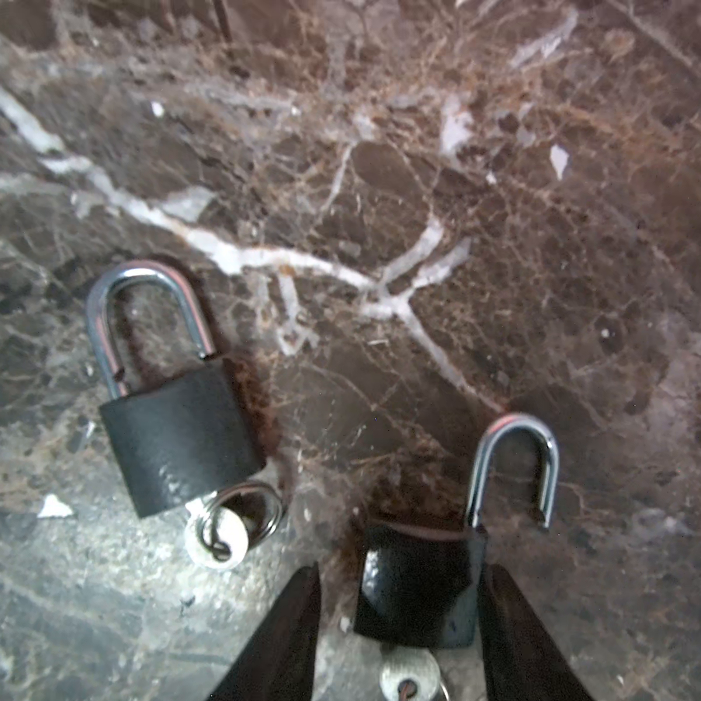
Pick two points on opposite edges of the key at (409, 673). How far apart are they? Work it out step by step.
Actual size ≈ 1.7 cm
Endpoints: (380, 673), (441, 673)
Size in pixels = 441 − 380 = 61 px
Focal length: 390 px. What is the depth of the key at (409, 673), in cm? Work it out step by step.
Distance = focal length × actual size / size in pixels = 390 × 1.7 / 61 = 10.9 cm
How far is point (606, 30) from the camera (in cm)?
11.2
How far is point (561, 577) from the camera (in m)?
0.11
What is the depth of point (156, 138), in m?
0.10
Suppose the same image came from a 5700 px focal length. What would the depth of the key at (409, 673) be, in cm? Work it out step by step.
Distance = focal length × actual size / size in pixels = 5700 × 1.7 / 61 = 158.9 cm
